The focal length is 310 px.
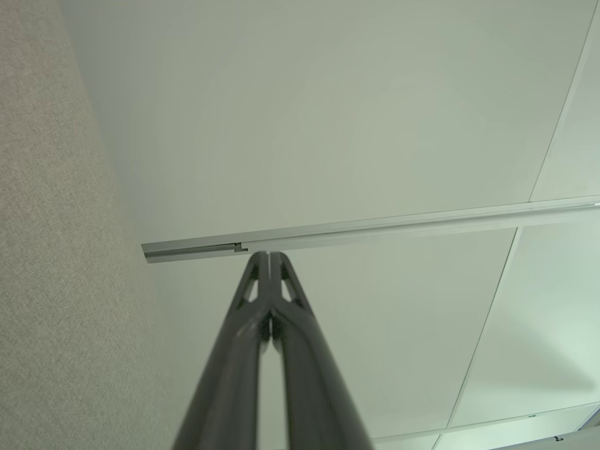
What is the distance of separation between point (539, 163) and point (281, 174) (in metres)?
0.656

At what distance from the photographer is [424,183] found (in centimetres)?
79.3

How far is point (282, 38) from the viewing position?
58.4 centimetres

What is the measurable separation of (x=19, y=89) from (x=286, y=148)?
0.511 metres

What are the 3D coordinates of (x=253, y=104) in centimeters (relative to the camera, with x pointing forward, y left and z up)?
(62.8, 9.5, 24.2)

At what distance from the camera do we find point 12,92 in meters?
0.202

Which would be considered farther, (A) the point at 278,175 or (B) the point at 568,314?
(B) the point at 568,314

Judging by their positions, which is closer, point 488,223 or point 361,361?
point 488,223

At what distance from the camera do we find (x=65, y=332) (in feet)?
0.724

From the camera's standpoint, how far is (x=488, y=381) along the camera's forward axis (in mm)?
1299

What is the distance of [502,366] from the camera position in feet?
4.122

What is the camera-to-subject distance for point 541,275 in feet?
3.383

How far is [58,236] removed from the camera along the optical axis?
0.232 m

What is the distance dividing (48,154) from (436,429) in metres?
1.764

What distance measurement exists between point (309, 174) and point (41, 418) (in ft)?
2.061

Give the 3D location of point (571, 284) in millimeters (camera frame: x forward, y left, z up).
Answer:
(1085, -923, -205)

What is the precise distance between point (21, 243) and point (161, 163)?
1.608 feet

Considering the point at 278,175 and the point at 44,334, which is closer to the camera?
the point at 44,334

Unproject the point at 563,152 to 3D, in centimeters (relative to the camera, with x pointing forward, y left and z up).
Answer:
(81.1, -65.9, 18.2)

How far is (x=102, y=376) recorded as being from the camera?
26.1cm

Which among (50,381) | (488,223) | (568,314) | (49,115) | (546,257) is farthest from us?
(568,314)

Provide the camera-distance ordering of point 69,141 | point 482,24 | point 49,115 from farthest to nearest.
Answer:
point 482,24 → point 69,141 → point 49,115

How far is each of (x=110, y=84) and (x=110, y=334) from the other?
489 mm
